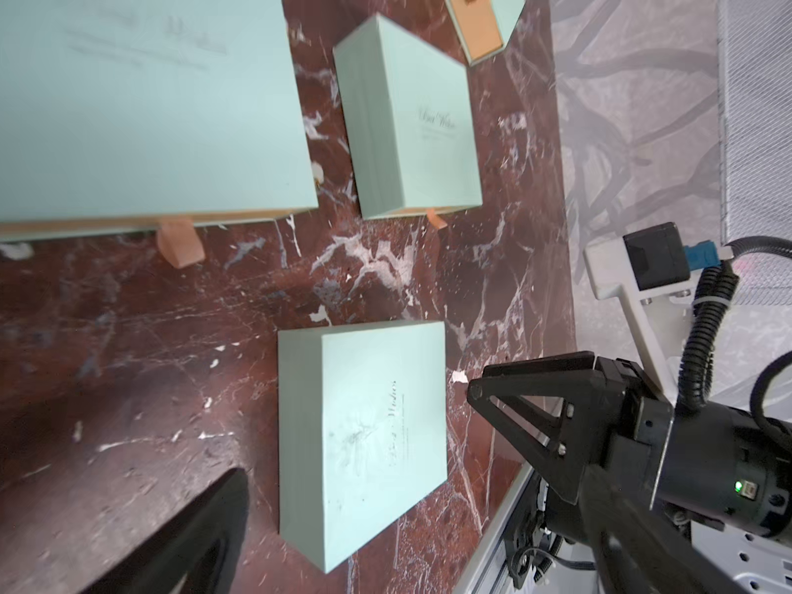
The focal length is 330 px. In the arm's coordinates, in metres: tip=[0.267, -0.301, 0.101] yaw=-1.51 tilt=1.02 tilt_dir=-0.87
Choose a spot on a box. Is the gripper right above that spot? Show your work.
Box: at (361, 392)
Going straight down, the gripper lands at: (254, 424)
Gap right in the image ≈ 0.031 m
Gap up in the image ≈ 0.012 m
Image right, in the arm's axes = (cos(yaw), sin(yaw)) = (cos(-1.51), sin(-1.51)) = (0.061, -0.998)
Image up, in the arm's axes = (-sin(yaw), cos(yaw)) = (0.998, 0.061)
Move = gap right × image right + gap up × image up = 0.031 × (0.061, -0.998) + 0.012 × (0.998, 0.061) = (0.014, -0.030) m
Target = tip + move = (0.267, -0.301) + (0.014, -0.030) = (0.281, -0.331) m
Length of the move = √(0.014² + (-0.030)²) = 0.033 m
Lined up (within 0.02 m)? 0.033 ≥ 0.02, so no
